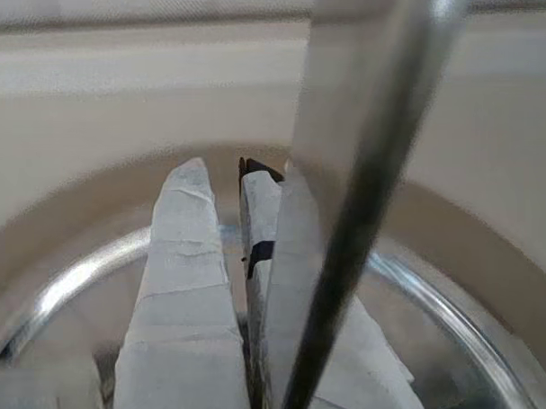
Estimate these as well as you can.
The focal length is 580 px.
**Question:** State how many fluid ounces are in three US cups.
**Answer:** 24 fluid ounces

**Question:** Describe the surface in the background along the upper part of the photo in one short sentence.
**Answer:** It is a plain, pale beige or off-white surface.

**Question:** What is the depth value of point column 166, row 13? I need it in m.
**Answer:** Roughly 0.276 m

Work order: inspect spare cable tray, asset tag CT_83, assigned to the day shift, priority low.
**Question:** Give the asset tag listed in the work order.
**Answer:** CT_83

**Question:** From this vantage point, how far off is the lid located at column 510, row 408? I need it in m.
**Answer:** Roughly 0.231 m

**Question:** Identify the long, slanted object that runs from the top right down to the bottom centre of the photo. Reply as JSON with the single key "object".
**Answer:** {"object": "metal rod"}

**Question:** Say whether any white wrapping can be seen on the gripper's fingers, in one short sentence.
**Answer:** Yes, the gripper's fingers are wrapped in white material.

